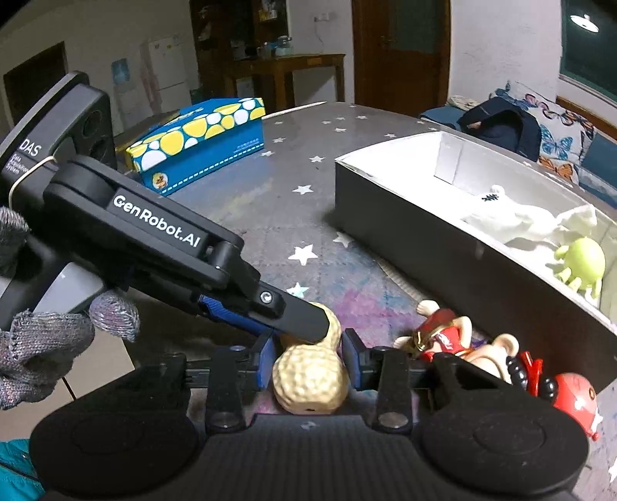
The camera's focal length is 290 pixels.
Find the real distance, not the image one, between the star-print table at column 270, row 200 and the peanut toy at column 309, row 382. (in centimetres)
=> 25.7 cm
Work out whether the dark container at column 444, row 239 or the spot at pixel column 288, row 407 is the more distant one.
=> the dark container at column 444, row 239
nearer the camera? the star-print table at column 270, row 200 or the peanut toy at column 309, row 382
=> the peanut toy
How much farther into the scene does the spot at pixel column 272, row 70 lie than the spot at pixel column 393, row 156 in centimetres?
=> 150.2 cm
